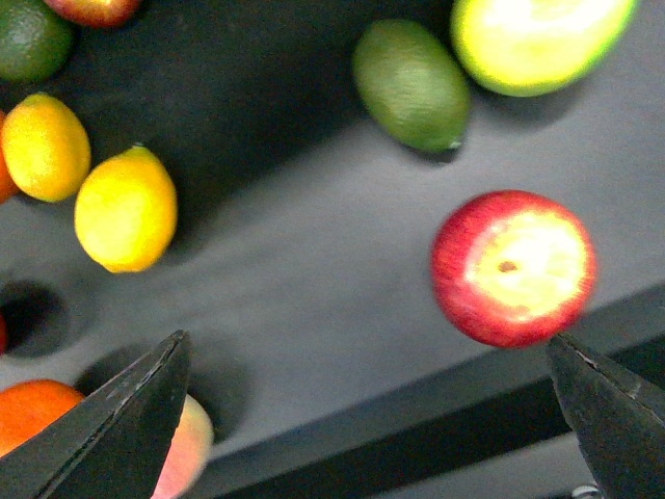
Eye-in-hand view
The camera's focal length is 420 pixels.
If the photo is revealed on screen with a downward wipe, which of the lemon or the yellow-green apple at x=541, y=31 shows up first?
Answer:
the yellow-green apple
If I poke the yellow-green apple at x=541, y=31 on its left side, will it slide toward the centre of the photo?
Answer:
no
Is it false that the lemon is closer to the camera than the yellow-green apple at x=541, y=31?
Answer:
yes
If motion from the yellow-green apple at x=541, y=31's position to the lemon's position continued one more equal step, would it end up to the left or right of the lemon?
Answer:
left
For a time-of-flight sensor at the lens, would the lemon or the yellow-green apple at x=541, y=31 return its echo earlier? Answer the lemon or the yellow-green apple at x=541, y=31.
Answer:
the yellow-green apple
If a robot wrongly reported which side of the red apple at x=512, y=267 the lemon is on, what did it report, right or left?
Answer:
right
